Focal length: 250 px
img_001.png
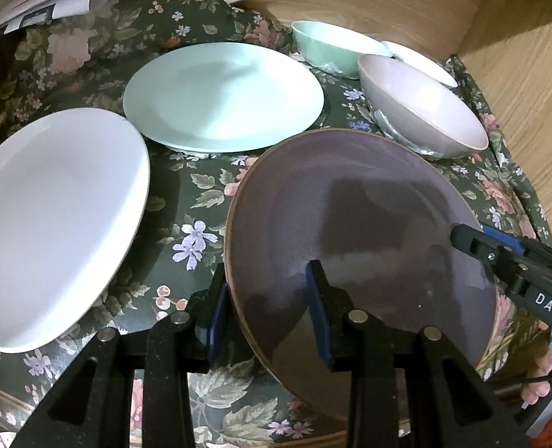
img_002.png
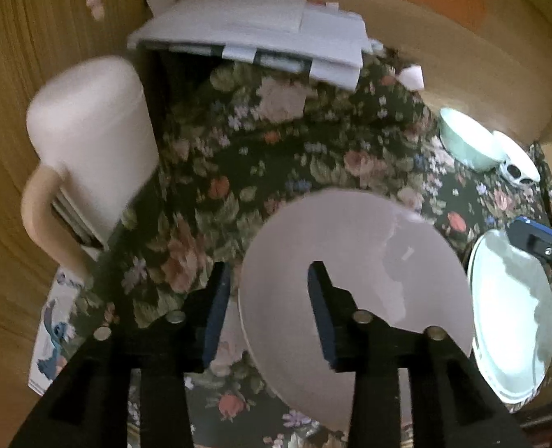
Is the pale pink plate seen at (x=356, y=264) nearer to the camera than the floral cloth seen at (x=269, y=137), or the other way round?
The pale pink plate.

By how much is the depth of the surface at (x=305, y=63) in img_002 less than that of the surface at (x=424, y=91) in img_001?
2.8 inches.

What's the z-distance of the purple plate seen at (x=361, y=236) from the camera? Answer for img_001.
6.1 inches.

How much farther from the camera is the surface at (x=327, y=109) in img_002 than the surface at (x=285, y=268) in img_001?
4.7 inches.

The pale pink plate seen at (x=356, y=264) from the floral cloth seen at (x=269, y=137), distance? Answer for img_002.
7.0 inches.

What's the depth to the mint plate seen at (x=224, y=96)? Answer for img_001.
8.2 inches.

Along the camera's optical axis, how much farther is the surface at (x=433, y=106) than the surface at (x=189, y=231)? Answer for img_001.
4.0 inches.

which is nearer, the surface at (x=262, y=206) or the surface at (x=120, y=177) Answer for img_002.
The surface at (x=120, y=177).

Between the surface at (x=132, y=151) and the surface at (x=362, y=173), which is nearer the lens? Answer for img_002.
The surface at (x=132, y=151).

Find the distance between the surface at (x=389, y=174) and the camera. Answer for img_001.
7.1 inches.

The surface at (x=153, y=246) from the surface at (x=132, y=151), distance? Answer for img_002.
2.8 inches.

